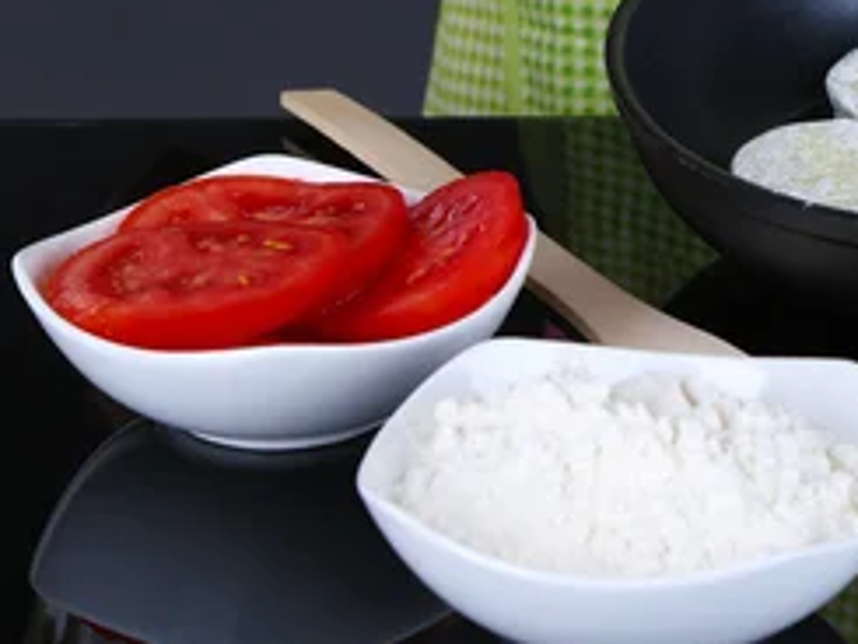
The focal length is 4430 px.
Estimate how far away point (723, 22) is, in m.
1.32
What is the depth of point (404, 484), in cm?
103.6
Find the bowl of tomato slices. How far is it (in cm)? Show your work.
Position in the image: (278, 295)
Endpoints: (40, 323), (523, 267)
Span in the image = √((523 − 40)² + (323 − 267)²) = 486 px
True span ≈ 12.2 cm
Distance = focal length × true span ÷ span in the image = 4430 × 12.2 ÷ 486 = 111.2 cm
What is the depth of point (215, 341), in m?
1.10
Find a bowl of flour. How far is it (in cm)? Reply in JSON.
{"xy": [639, 495], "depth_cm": 102.3}
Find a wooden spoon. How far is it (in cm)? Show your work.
Position in the image: (548, 257)
Endpoints: (285, 92), (744, 355)
Span in the image = √((744 − 285)² + (355 − 92)²) = 529 px
True span ≈ 14.3 cm
Distance = focal length × true span ÷ span in the image = 4430 × 14.3 ÷ 529 = 119.8 cm
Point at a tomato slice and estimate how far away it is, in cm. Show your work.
Position in the image: (201, 281)
Endpoints: (47, 295), (351, 267)
Span in the image = √((351 − 47)² + (295 − 267)²) = 305 px
True span ≈ 7.6 cm
Distance = focal length × true span ÷ span in the image = 4430 × 7.6 ÷ 305 = 110.4 cm
